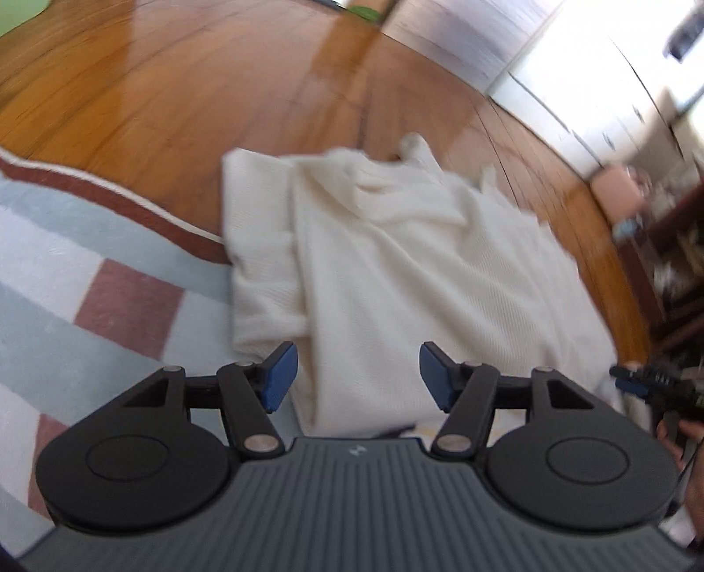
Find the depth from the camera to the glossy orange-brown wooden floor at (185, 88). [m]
0.327 metres
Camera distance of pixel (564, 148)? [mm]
1113 millimetres
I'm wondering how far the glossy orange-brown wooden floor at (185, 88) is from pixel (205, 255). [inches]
10.7 inches
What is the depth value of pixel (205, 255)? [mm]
235 millimetres
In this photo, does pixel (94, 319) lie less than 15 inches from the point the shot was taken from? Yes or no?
yes
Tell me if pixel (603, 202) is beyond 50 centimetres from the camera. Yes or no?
yes
